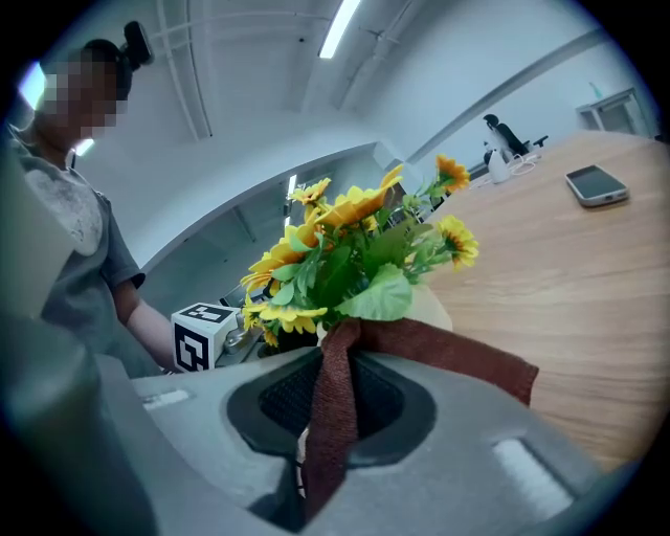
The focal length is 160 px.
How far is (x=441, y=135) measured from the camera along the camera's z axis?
6.323 ft

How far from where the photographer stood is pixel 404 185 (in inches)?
118.84

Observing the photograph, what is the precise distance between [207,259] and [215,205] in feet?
13.521

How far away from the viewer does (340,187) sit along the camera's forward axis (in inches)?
179.76

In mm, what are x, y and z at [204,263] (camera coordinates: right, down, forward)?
(-4513, -199, 4451)

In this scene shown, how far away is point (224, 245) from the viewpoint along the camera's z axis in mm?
4740

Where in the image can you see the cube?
[204,336]

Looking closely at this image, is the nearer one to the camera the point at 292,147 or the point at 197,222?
the point at 197,222

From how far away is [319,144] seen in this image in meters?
2.129

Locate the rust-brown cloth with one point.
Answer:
(449, 354)

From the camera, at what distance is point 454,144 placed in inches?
74.14

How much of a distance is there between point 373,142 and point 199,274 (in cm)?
626.3

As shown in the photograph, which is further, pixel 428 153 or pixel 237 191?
pixel 428 153

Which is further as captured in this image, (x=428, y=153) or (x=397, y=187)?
(x=397, y=187)

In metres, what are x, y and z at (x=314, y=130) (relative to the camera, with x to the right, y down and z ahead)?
(-0.387, -2.302, 2.121)

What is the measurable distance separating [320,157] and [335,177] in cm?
255.1

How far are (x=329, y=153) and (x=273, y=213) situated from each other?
3.630 metres

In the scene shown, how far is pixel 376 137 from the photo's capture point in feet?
8.488

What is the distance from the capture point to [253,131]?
176.6 centimetres
